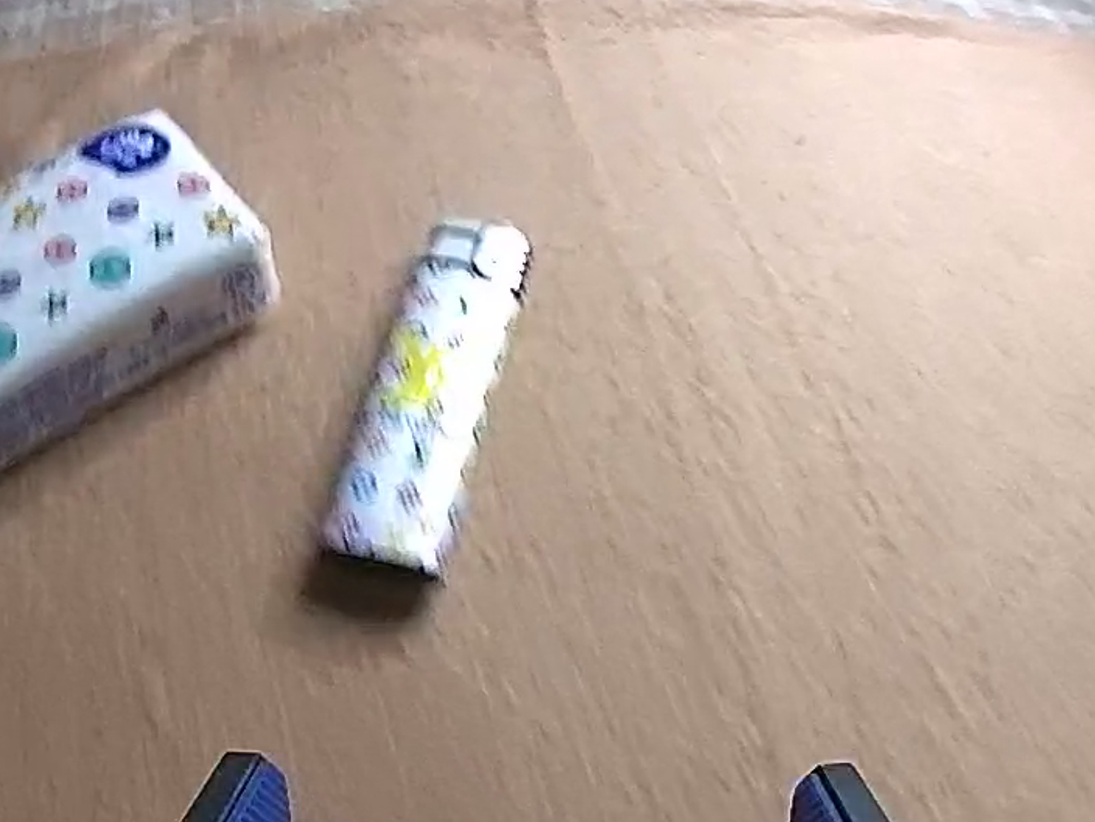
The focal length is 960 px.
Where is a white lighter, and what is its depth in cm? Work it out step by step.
Location: (400, 484)
Endpoints: (373, 373), (483, 406)
Span in the image = √((483 − 373)² + (406 − 373)²) = 115 px
True span ≈ 2.2 cm
Depth = focal length × true span / span in the image = 960 × 2.2 / 115 = 18.4 cm
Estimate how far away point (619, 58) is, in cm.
25.2
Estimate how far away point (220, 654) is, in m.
0.16
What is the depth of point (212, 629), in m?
0.16
